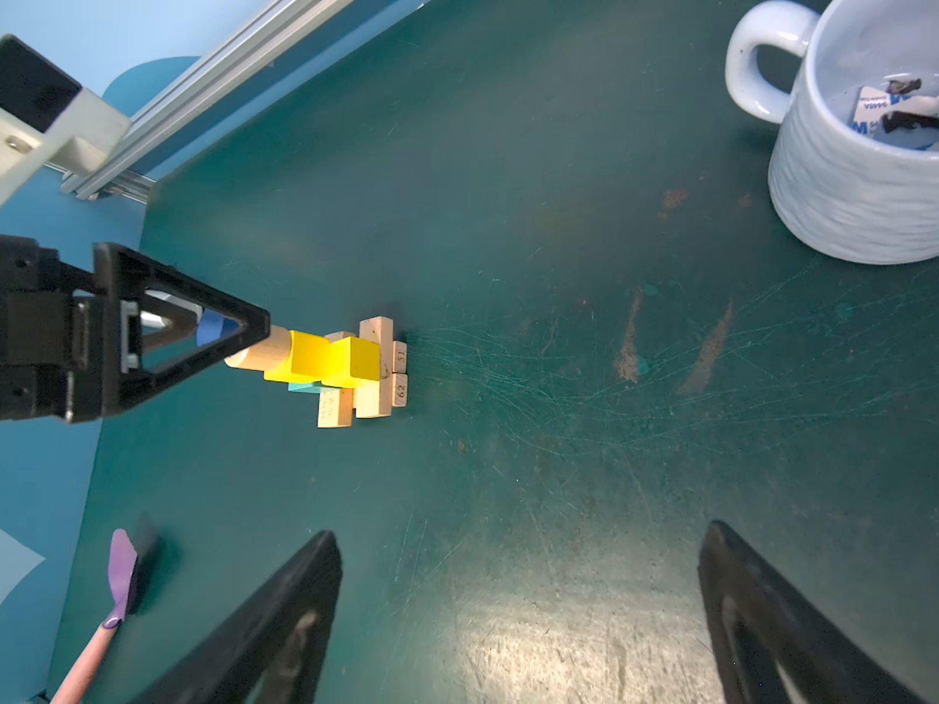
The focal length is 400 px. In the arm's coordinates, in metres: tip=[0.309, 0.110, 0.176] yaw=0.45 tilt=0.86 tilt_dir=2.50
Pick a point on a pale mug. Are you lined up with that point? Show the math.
Pale mug: at (879, 203)
Going straight down, the gripper lands at: (637, 483)
Error right in the image ≈ 0.117 m
Error up in the image ≈ 0.109 m
Image right, in the arm's axes = (cos(yaw), sin(yaw)) = (cos(0.45), sin(0.45)) = (0.900, 0.435)
Image up, in the arm's axes = (-sin(yaw), cos(yaw)) = (-0.435, 0.900)
Move = error right · image right + error up · image up = 0.117 · (0.900, 0.435) + 0.109 · (-0.435, 0.900) = (0.058, 0.149) m
Target = tip + move = (0.309, 0.110) + (0.058, 0.149) = (0.367, 0.259) m
Distance to move = √(0.058² + 0.149²) = 0.160 m
Lined up (within 0.02 m)? 0.160 ≥ 0.02, so no
